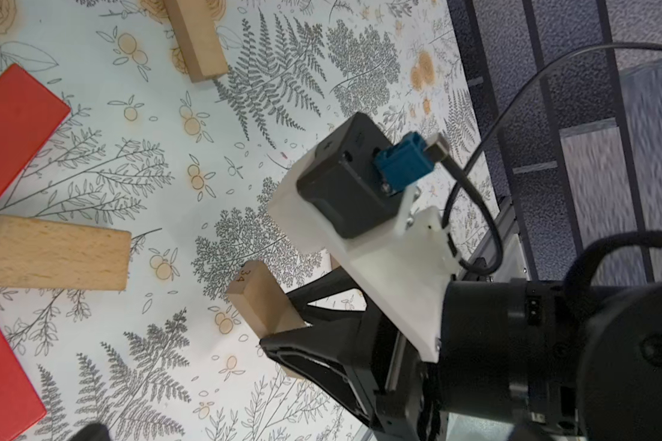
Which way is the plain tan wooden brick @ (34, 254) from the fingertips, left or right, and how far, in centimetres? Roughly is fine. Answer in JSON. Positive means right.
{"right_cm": -12}
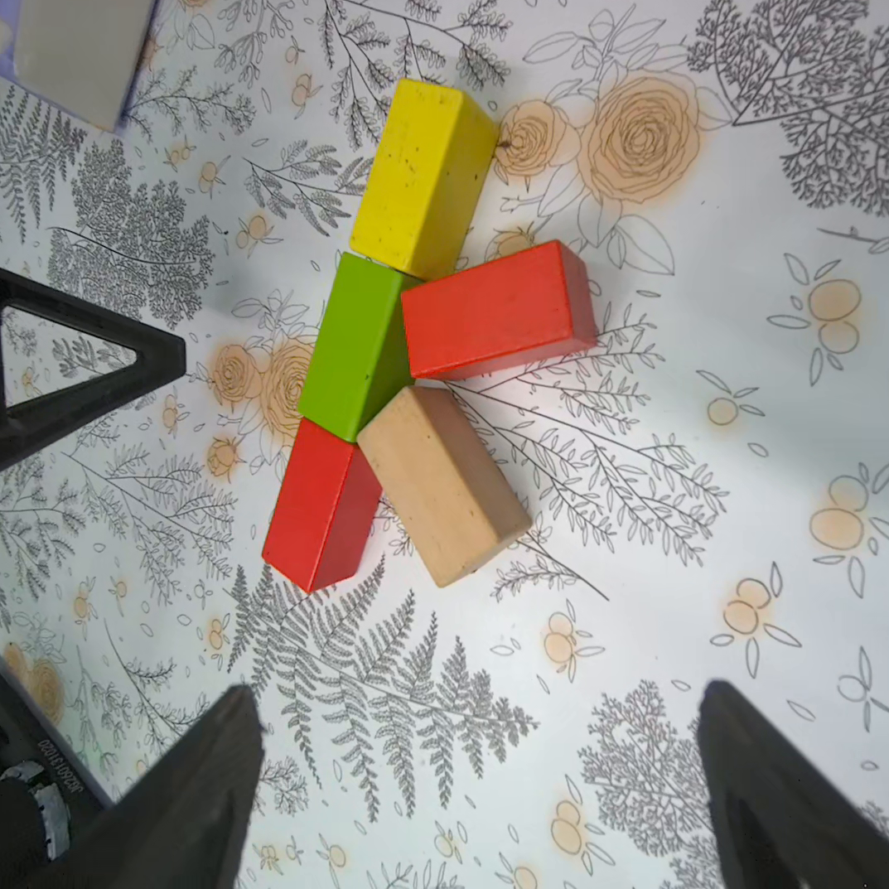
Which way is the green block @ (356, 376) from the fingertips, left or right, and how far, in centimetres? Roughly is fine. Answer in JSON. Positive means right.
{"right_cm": -4}
